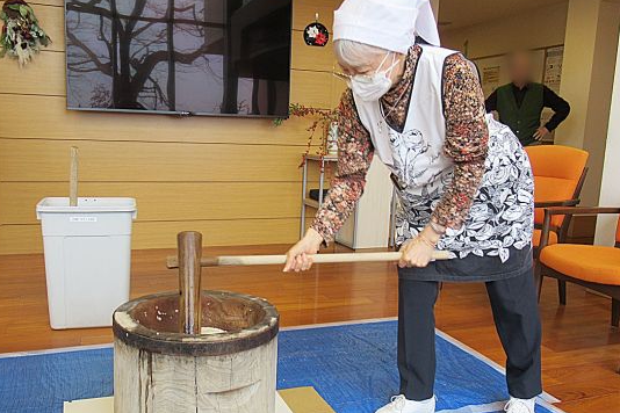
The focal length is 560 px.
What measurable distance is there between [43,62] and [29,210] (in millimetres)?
945

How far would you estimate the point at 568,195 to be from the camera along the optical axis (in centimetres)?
299

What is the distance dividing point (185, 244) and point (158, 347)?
23 centimetres

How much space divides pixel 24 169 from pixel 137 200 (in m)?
0.72

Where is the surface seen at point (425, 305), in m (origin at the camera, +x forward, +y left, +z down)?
(1.67, -0.34, 0.30)

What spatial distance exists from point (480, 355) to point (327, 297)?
0.90 metres

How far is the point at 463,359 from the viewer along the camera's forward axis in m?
2.22

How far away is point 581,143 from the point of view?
5.08 metres

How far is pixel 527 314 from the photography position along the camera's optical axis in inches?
65.5

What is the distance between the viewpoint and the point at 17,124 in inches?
136

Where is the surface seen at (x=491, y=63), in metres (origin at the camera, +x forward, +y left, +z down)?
(6.62, -2.15, -1.70)

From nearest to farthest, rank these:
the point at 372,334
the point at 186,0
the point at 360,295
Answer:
the point at 372,334
the point at 360,295
the point at 186,0

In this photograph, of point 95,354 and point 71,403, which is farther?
point 95,354

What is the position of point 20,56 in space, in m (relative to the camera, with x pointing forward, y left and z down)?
(3.36, 1.76, -0.92)

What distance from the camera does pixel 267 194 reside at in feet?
13.7

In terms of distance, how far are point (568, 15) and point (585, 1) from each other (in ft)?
0.67

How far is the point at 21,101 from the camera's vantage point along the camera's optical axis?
343 centimetres

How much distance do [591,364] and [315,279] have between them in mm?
1510

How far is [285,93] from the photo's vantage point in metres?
4.00

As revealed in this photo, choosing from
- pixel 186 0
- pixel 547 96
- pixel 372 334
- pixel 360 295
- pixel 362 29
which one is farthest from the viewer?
pixel 547 96

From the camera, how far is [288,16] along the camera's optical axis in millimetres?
3935

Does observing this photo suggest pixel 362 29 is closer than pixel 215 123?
Yes

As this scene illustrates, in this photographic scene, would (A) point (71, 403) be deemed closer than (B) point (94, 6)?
Yes
